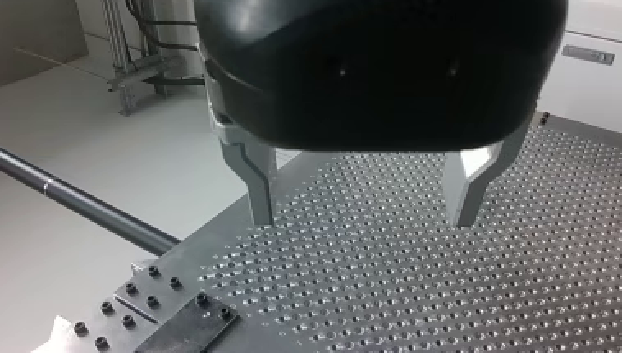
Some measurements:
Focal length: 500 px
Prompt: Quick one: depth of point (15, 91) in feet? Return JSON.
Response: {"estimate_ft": 8.4}

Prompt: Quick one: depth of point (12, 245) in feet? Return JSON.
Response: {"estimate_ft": 5.6}

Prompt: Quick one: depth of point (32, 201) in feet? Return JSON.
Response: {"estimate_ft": 6.3}

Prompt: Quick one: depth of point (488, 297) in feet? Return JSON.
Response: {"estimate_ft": 1.7}

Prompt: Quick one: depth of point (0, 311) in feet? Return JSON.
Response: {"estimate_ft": 4.8}

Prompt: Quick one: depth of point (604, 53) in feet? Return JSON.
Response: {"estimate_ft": 3.9}

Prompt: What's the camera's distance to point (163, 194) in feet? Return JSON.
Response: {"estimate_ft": 6.2}

